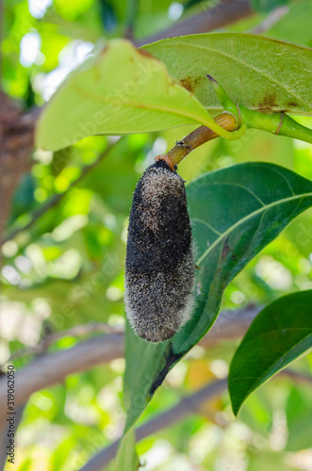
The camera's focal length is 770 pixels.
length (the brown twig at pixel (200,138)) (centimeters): 3
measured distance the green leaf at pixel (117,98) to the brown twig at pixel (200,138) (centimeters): 5
